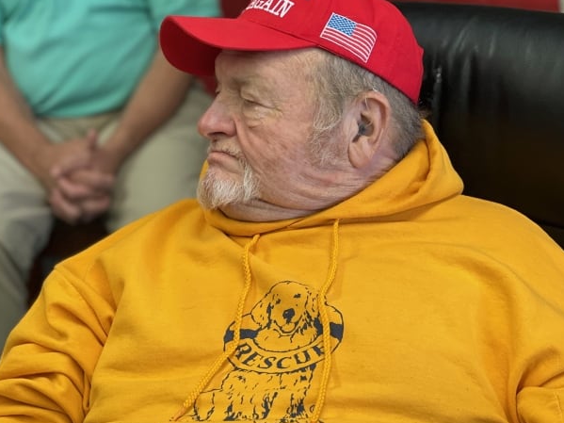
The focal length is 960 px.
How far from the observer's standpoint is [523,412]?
1154mm

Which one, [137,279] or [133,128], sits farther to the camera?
[133,128]

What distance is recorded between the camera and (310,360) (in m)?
1.21

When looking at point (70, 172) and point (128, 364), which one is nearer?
point (128, 364)

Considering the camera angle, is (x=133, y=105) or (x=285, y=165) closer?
(x=285, y=165)

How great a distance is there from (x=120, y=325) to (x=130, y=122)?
865 millimetres

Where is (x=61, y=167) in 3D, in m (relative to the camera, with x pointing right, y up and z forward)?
(-0.46, 0.09, 2.01)

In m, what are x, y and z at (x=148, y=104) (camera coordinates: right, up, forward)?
(-0.29, 0.24, 2.11)

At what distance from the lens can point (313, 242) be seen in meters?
1.32

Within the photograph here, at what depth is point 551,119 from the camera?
1384 mm

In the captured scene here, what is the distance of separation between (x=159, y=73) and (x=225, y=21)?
834mm

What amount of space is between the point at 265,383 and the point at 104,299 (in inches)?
12.0

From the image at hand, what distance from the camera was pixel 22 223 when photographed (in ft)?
6.65

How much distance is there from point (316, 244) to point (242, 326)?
6.1 inches

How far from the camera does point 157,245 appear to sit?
1.41m

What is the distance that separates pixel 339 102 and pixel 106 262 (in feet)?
1.32

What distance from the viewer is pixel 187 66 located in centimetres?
146

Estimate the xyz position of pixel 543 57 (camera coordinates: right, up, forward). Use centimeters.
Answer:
(38, 22, 140)

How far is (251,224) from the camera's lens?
1.35 meters

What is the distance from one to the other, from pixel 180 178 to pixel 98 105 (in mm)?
273

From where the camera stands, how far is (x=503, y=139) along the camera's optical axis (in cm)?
144
